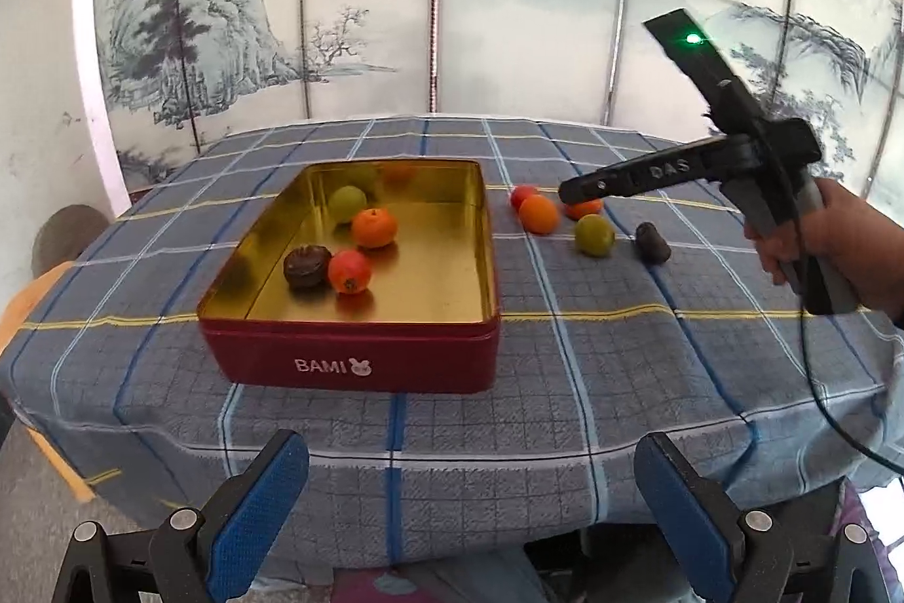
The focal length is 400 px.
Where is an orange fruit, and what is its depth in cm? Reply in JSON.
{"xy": [538, 215], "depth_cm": 35.1}
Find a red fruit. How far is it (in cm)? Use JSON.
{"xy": [349, 271], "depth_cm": 27.4}
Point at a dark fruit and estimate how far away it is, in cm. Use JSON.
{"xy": [305, 265], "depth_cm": 28.0}
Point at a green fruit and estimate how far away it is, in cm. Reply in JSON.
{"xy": [593, 233], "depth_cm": 32.6}
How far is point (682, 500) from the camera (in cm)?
7.4
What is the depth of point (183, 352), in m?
0.23
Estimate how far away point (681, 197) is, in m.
0.47
